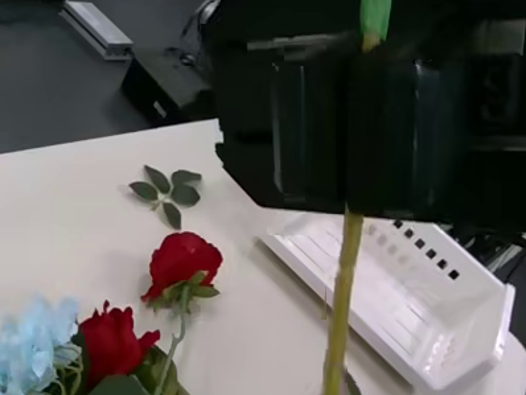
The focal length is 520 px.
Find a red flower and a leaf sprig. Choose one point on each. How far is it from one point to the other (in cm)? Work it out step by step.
Red flower: at (111, 342), depth ≈ 45.2 cm
Leaf sprig: at (155, 189), depth ≈ 74.2 cm
Difference in the image plane ≈ 16.0 cm
Depth difference = 74.2 - 45.2 = 29.0 cm
Straight-line distance = √(difference in the image plane² + depth difference²) = √(16.0² + 29.0²) = 33.1 cm
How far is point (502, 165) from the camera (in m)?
0.112
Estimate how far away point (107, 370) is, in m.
0.442
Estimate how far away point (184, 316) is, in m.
0.600
